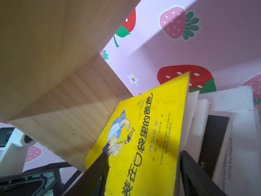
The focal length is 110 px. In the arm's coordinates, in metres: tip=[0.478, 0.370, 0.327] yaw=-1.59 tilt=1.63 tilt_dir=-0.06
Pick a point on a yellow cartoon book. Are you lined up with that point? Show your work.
Yellow cartoon book: at (141, 127)
Spot straight below the gripper: (153, 170)
Gap right in the picture ≈ -0.008 m
Gap up in the picture ≈ 0.055 m
Picture right, in the arm's axes = (cos(yaw), sin(yaw)) = (cos(-1.59), sin(-1.59)) = (-0.019, -1.000)
Picture up, in the arm's axes = (-sin(yaw), cos(yaw)) = (1.000, -0.019)
Move = gap right · picture right + gap up · picture up = -0.008 · (-0.019, -1.000) + 0.055 · (1.000, -0.019) = (0.055, 0.007) m
Target = tip + move = (0.478, 0.370) + (0.055, 0.007) = (0.533, 0.377) m
Length of the move = √(0.055² + 0.007²) = 0.055 m
Lined up (within 0.02 m)? 0.055 ≥ 0.02, so no
